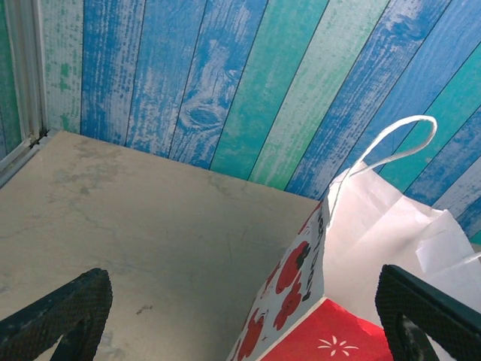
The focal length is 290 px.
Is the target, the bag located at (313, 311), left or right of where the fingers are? Right.
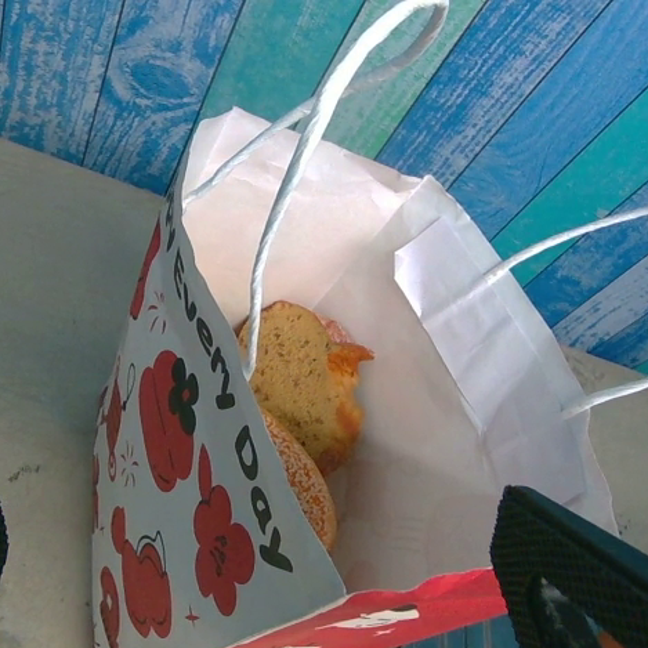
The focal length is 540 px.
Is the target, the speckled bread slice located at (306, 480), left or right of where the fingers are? Right.
